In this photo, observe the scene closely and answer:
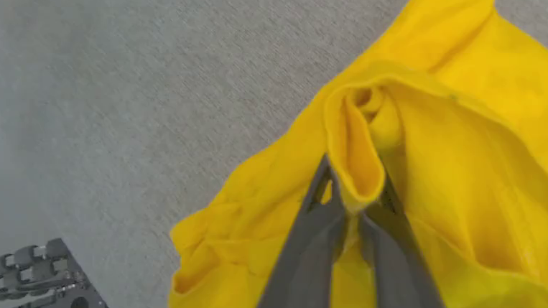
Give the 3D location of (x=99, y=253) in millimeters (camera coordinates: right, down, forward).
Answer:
(-86, 49, 198)

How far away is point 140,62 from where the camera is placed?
207mm

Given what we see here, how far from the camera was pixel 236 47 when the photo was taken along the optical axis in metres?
0.18

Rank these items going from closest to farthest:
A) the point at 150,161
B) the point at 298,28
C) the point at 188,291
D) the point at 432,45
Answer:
the point at 432,45
the point at 188,291
the point at 298,28
the point at 150,161

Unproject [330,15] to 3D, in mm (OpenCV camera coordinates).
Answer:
(27, -67, 165)

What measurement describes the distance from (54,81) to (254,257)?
0.585 ft

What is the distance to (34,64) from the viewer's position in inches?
9.54

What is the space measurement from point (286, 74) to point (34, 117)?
16.1 cm

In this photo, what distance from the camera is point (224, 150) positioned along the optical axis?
0.578 ft

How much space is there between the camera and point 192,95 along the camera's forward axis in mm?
188

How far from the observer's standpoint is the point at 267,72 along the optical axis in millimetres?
173

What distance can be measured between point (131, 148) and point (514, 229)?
0.593 ft

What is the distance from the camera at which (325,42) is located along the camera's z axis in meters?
0.16

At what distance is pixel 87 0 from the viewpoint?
0.23 metres

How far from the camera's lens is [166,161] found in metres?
0.19

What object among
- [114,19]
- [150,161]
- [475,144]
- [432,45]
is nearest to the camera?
[475,144]

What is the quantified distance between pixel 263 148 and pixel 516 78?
11.0cm

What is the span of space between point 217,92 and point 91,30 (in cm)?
10.3

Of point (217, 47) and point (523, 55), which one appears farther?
point (217, 47)

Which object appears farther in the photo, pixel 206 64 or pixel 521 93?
pixel 206 64

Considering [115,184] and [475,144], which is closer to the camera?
[475,144]

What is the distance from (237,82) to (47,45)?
0.463ft

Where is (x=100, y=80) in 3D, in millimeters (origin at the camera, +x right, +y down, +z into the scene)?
(-97, -42, 218)
